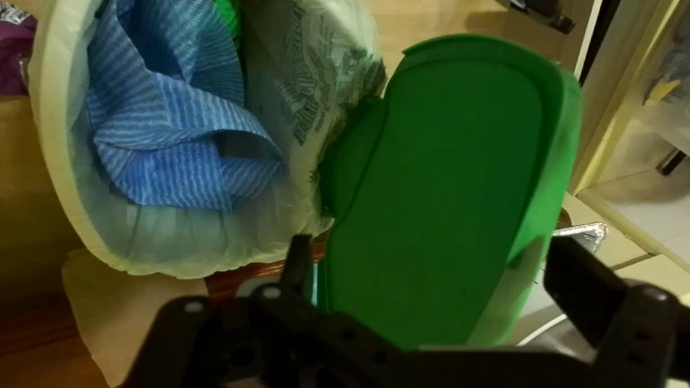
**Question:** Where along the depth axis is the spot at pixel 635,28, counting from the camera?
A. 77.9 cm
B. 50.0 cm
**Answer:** A

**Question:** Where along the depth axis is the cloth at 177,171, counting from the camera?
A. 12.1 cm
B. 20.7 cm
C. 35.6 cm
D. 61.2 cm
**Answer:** C

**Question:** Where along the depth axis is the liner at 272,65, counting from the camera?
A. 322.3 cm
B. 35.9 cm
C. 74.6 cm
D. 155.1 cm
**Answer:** B

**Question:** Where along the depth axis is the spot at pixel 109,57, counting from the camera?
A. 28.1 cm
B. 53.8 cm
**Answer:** A

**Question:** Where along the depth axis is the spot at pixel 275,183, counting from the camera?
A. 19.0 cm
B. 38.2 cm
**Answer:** B

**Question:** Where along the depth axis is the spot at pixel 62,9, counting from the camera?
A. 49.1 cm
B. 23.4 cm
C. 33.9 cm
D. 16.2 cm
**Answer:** B

